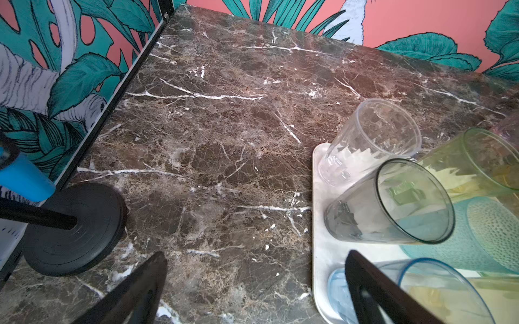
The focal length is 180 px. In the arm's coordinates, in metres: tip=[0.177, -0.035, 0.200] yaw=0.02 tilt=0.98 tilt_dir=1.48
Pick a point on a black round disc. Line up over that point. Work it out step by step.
Black round disc: pixel (60, 252)
Going straight down, the gripper lands at: (234, 262)
Gap right in the image ≈ -0.220 m
Gap up in the image ≈ 0.009 m
Image right, in the arm's axes = (cos(yaw), sin(yaw)) = (cos(0.02), sin(0.02)) = (1.000, 0.020)
Image up, in the arm's axes = (-sin(yaw), cos(yaw)) = (-0.020, 1.000)
Move = gap right × image right + gap up × image up = -0.220 × (1.000, 0.020) + 0.009 × (-0.020, 1.000) = (-0.220, 0.005) m
Goal = tip + move = (0.177, -0.035) + (-0.220, 0.005) = (-0.043, -0.030) m
Distance to move = √((-0.220)² + 0.005²) = 0.220 m
Lined up before the move (within 0.02 m)? 0.220 ≥ 0.02, so no
